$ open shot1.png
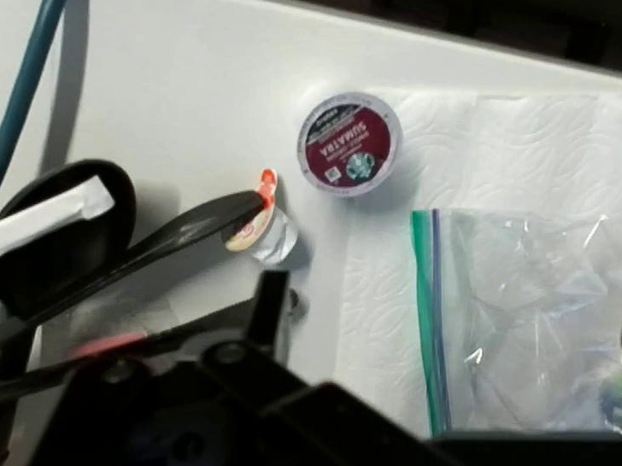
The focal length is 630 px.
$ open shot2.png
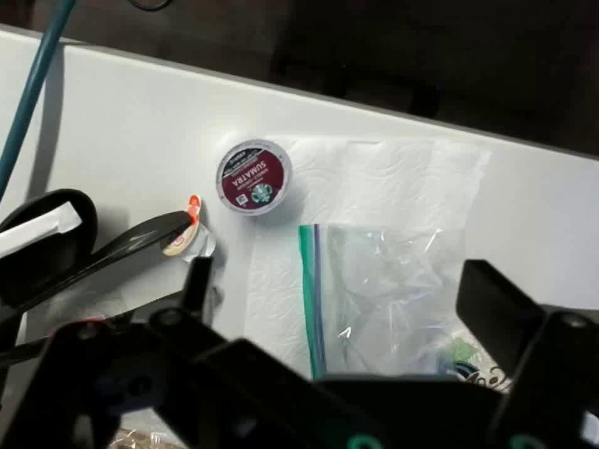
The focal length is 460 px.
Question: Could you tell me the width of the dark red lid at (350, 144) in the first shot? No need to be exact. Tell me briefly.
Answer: Looks like 5 centimeters.

